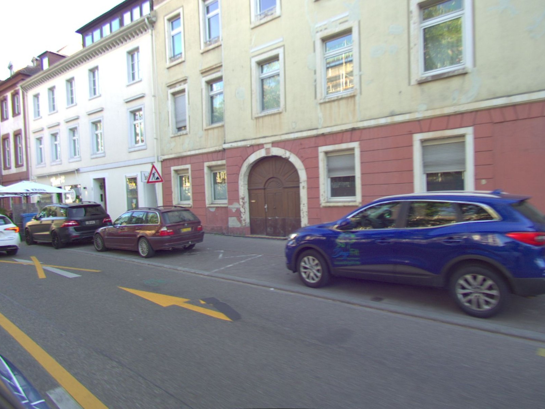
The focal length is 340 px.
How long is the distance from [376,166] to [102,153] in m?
16.8

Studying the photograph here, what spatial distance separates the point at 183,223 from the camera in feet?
32.9

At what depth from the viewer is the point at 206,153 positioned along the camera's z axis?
48.1 ft

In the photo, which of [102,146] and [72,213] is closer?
[72,213]

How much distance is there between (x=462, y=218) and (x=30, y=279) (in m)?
8.64

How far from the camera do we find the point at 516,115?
7673 mm

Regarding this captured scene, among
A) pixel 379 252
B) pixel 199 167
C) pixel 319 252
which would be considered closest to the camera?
pixel 379 252

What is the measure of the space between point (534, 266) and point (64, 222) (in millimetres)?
14205

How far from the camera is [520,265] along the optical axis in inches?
160

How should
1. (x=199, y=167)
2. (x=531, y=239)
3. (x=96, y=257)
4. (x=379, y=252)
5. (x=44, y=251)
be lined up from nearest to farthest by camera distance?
(x=531, y=239)
(x=379, y=252)
(x=96, y=257)
(x=44, y=251)
(x=199, y=167)

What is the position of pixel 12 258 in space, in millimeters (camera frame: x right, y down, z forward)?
(-8344, 1694, 11103)

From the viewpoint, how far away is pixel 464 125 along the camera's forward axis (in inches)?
330

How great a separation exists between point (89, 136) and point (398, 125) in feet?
60.4

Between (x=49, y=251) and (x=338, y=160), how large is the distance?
36.3ft

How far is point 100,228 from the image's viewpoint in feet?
37.7

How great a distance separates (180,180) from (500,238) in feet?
47.7

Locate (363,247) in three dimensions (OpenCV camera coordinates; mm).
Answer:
(1454, 671, 5374)

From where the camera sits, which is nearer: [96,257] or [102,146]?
[96,257]

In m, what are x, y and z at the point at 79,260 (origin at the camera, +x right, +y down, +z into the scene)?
(-5.79, 1.62, 10.34)

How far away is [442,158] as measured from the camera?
29.2ft

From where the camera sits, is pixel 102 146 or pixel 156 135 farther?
pixel 102 146

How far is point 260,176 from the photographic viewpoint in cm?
1286

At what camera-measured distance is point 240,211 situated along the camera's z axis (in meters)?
13.3
